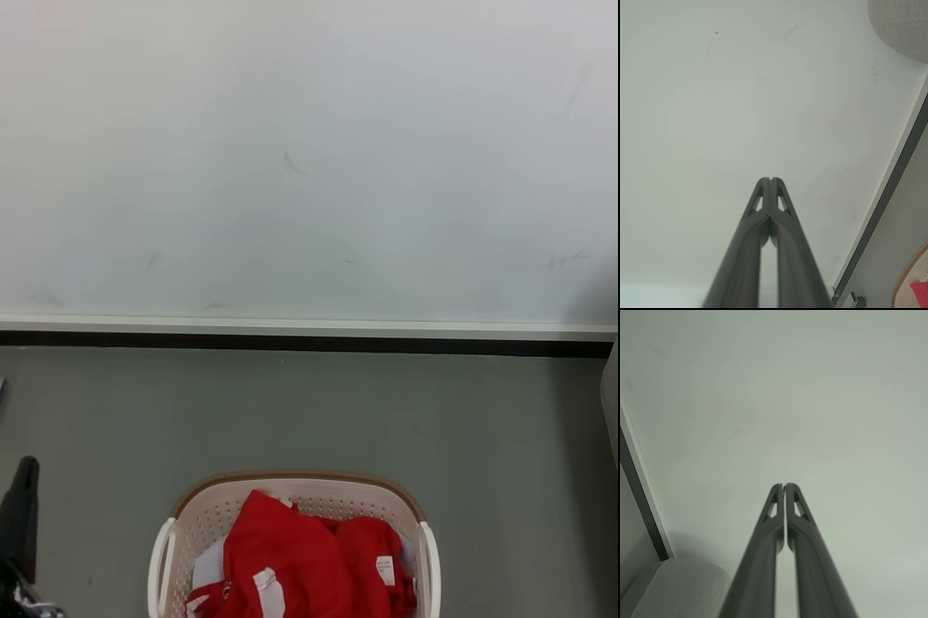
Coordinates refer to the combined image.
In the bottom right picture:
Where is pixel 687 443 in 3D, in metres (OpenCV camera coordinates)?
(-0.255, -0.060, 0.629)

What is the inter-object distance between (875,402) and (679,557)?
91.5 centimetres

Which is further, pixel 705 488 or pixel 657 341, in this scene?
pixel 705 488

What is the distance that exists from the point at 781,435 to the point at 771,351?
21.4 cm

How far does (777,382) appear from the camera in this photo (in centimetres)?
54.3

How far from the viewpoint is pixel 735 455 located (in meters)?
0.639

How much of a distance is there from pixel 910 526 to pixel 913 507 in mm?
87

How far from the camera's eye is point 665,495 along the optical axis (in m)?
0.717

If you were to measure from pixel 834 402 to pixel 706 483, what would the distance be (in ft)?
1.520

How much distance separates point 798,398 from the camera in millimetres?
558

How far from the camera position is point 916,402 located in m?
0.547

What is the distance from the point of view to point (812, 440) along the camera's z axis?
1.994 feet

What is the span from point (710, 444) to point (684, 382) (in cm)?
17.7

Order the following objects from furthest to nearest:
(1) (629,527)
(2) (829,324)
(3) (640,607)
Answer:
(1) (629,527), (3) (640,607), (2) (829,324)

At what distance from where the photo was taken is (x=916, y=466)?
62.8 centimetres

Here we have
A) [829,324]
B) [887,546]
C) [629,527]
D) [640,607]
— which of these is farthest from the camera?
[887,546]

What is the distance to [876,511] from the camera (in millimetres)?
709

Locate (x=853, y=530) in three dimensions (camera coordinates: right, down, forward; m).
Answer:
(0.295, 0.246, 0.752)

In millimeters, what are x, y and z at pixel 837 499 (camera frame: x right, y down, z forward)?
(216, 121, 695)

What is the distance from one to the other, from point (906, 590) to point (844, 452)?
77.4 cm

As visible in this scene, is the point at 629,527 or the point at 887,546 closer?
the point at 629,527

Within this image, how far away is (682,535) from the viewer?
0.799 meters
